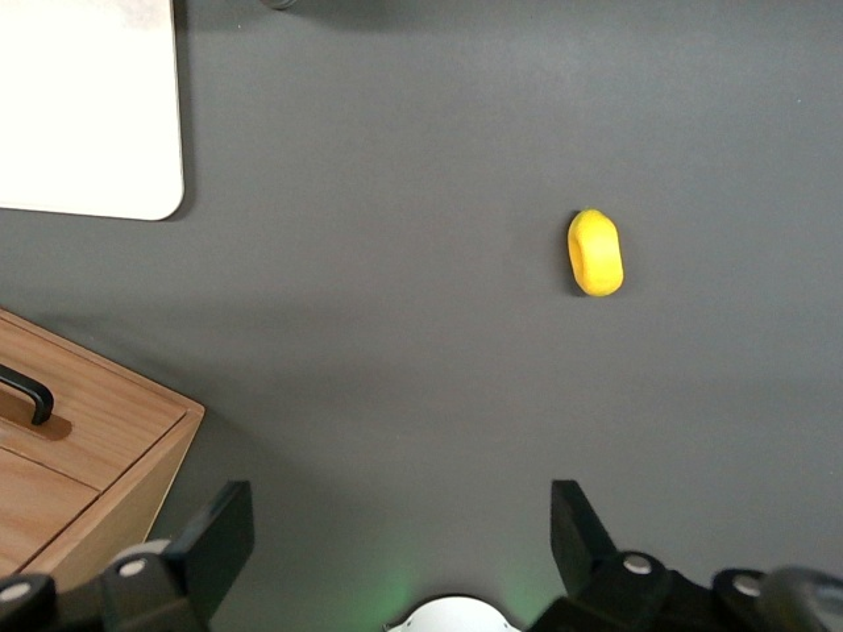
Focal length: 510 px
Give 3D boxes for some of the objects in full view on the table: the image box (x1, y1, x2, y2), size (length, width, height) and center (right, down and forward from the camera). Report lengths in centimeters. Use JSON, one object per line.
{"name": "yellow oval object", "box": [568, 209, 624, 296], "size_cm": [7.8, 4.3, 5.0], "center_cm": [16.3, -6.3, 49.0]}

